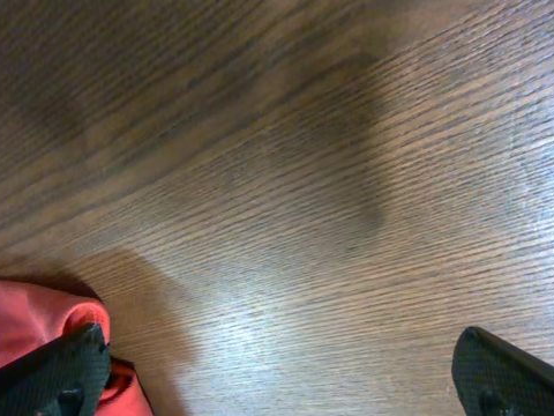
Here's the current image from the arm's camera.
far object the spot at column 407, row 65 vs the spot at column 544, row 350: The spot at column 544, row 350.
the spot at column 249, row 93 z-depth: 117mm.
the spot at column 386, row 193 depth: 120mm.
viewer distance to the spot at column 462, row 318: 136mm.
